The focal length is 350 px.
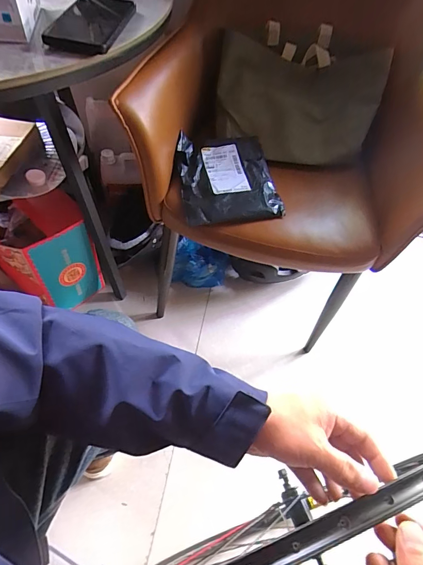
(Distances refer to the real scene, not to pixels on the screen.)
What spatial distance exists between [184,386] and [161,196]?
43.1 centimetres

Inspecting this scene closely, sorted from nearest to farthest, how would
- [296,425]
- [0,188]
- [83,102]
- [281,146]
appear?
1. [296,425]
2. [0,188]
3. [281,146]
4. [83,102]

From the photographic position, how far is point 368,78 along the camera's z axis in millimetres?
696

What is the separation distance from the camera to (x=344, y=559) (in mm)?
693

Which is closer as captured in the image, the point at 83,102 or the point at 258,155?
the point at 258,155

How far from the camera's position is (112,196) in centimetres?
114.9

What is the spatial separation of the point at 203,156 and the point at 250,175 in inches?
4.03

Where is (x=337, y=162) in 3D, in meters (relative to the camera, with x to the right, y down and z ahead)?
(0.270, -0.257, 0.749)

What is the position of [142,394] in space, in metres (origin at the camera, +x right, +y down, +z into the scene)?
(-0.062, 0.100, 0.312)

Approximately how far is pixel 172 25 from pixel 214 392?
62.1 cm

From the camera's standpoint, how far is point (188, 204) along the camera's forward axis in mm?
645

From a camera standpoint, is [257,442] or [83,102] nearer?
[257,442]

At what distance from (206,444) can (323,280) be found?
849 millimetres

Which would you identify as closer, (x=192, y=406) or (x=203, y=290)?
(x=192, y=406)

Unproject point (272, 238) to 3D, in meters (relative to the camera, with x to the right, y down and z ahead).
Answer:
(0.115, -0.083, 0.653)

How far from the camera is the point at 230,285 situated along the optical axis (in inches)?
42.40

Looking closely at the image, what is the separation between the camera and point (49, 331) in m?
0.320

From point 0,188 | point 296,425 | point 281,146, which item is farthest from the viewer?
point 281,146

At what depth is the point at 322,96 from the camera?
73.2 cm

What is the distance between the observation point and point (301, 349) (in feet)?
3.234

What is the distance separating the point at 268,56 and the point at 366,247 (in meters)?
0.435

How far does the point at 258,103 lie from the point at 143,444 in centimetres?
67.2

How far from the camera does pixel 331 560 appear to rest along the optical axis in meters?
0.702
